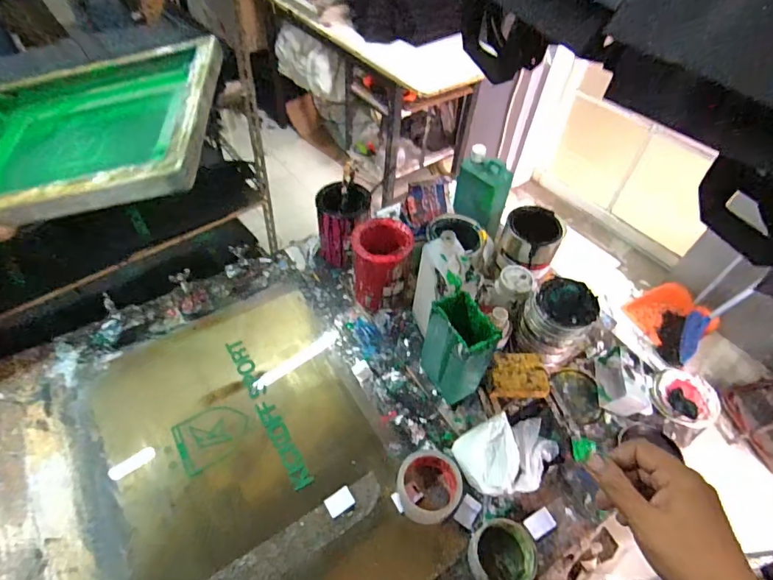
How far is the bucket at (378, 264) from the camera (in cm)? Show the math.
Edges: (375, 218), (375, 312)
Physical size ≈ 17.9 cm
Size in the image = 312 - 218 = 94 px
Focal length ≈ 430 px
Depth = focal length × physical size / size in the image = 430 × 17.9 / 94 = 81.9 cm
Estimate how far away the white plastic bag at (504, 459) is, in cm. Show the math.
Edges: (460, 470), (541, 421)
Physical size ≈ 14.7 cm
Size in the image = √((541 - 460)² + (470 - 421)²) = 95 px
Depth = focal length × physical size / size in the image = 430 × 14.7 / 95 = 66.5 cm
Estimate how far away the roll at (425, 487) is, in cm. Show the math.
Edges: (428, 449), (428, 525)
Physical size ≈ 11.1 cm
Size in the image = 525 - 449 = 76 px
Depth = focal length × physical size / size in the image = 430 × 11.1 / 76 = 62.8 cm
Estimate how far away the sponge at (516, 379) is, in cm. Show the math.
Edges: (490, 376), (549, 376)
Physical size ≈ 9.9 cm
Size in the image = 549 - 490 = 59 px
Depth = focal length × physical size / size in the image = 430 × 9.9 / 59 = 72.2 cm
